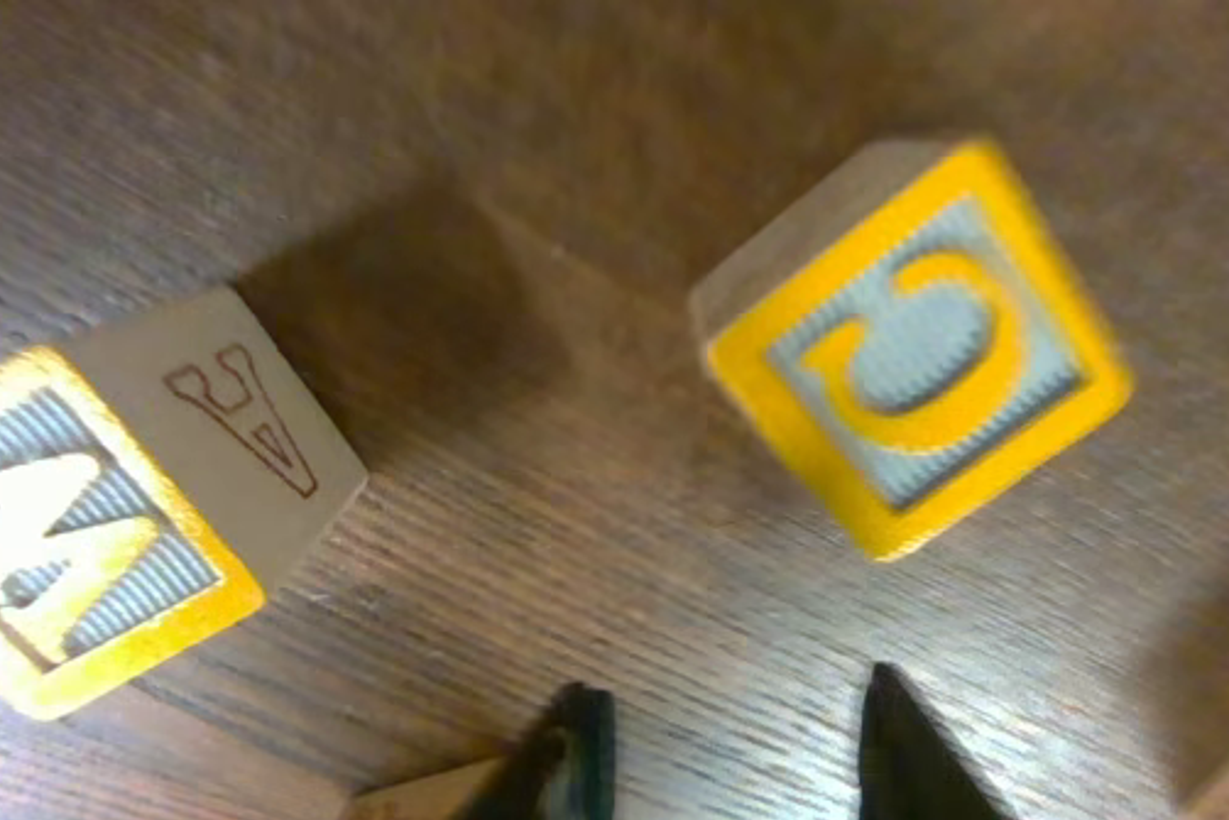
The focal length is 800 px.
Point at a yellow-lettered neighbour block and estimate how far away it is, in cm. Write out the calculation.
Position in the image: (916, 365)
Edge pixels: (765, 434), (1051, 240)
Size in the image = √((1051 − 765)² + (434 − 240)²) = 346 px
Real size ≈ 3.0 cm
Distance from the camera = focal length × real size ÷ size in the image = 800 × 3.0 ÷ 346 = 6.9 cm
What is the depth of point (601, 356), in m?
0.101
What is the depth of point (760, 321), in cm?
7.0
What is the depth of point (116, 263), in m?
0.094
